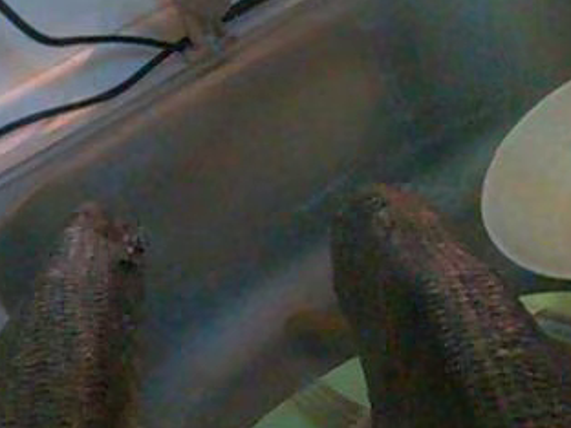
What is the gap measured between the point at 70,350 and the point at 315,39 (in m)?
0.491

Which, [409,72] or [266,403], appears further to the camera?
[409,72]

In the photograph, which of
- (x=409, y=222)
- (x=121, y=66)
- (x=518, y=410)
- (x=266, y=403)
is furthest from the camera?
(x=121, y=66)

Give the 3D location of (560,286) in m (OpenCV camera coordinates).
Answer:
(0.158, 0.042, 0.460)

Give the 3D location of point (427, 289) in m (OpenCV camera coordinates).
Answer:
(0.014, 0.008, 0.077)

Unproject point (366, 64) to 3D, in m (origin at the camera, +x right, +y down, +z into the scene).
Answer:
(0.059, -0.110, 0.563)

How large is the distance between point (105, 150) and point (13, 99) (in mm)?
105

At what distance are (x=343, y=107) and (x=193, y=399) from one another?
0.237m

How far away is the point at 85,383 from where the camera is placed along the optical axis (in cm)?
6.6

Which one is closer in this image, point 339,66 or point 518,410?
point 518,410

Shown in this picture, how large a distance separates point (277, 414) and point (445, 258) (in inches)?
14.87

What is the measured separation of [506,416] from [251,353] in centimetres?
44.4

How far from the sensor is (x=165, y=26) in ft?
1.830

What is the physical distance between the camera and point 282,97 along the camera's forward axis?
529mm

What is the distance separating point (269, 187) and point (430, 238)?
17.59 inches

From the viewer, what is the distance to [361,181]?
1.882ft

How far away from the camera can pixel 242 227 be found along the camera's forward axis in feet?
1.704

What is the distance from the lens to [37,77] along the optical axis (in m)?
0.520

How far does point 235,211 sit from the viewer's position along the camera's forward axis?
516 mm

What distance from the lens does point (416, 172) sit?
23.50 inches

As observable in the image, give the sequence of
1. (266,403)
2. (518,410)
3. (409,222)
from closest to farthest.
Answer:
(518,410) < (409,222) < (266,403)

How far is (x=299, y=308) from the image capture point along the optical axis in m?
0.526
